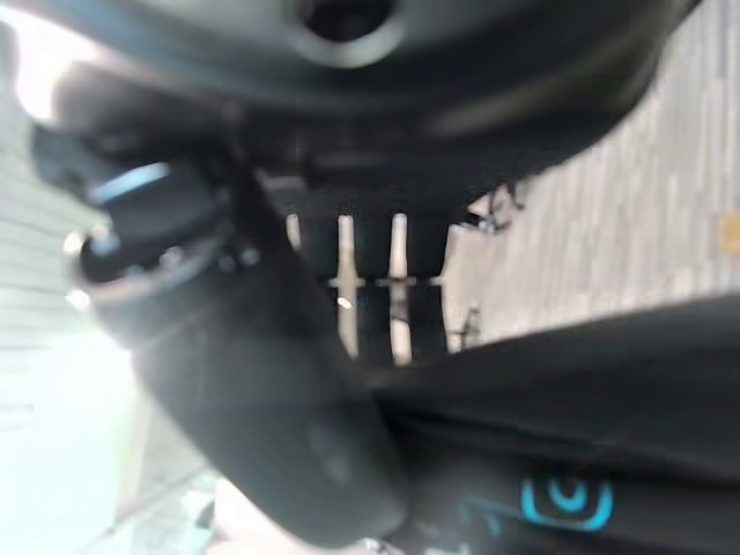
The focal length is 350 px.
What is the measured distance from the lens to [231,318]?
0.061 metres

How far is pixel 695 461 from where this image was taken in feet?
0.188

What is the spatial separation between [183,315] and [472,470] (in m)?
0.063

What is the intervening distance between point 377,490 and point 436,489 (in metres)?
0.013

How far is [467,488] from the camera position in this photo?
0.236 ft

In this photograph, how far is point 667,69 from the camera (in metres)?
0.865

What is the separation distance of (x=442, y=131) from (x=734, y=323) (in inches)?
2.06

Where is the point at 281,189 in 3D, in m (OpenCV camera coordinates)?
(-0.017, -0.020, 0.068)

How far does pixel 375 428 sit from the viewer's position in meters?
0.075

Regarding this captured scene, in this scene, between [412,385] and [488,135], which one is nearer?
[488,135]

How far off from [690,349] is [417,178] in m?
0.052

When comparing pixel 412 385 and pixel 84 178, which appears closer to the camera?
pixel 84 178

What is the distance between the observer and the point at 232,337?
2.46 inches

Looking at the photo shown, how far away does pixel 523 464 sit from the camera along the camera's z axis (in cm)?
6.8

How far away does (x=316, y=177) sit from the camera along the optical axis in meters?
0.062

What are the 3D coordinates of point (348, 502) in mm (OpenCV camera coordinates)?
(-4, 44, 72)

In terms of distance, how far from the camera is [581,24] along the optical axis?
1.80 inches

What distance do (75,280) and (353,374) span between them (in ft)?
0.181

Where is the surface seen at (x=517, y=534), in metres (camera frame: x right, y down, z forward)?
(0.029, 0.049, 0.069)

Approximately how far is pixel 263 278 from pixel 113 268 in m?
0.027
